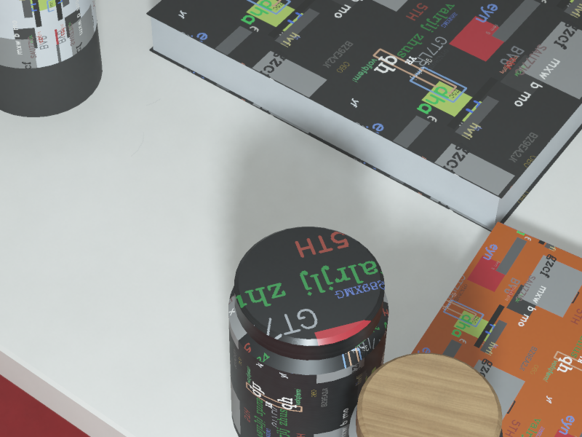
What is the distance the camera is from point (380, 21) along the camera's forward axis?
2.929ft

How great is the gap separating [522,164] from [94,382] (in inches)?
10.32

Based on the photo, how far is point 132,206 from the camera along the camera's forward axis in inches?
32.91

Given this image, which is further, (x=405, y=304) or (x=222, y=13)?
(x=222, y=13)

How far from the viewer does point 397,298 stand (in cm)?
79.6

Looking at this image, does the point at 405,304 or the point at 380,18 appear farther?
the point at 380,18

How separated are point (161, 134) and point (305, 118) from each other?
0.278 ft

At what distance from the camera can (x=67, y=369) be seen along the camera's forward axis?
763 mm

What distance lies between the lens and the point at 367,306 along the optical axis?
0.655 meters

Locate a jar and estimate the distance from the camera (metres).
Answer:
(304, 333), 0.645 metres

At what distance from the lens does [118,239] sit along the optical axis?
2.690 feet

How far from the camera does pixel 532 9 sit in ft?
2.959

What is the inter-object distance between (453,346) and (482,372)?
0.069ft

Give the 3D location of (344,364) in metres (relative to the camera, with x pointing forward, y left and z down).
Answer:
(0.658, -0.024, 0.065)

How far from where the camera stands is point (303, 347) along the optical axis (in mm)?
645

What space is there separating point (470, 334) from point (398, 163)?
4.88 inches

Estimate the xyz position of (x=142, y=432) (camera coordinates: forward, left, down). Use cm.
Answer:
(74.0, 7.4, 10.6)

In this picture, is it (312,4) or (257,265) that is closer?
(257,265)
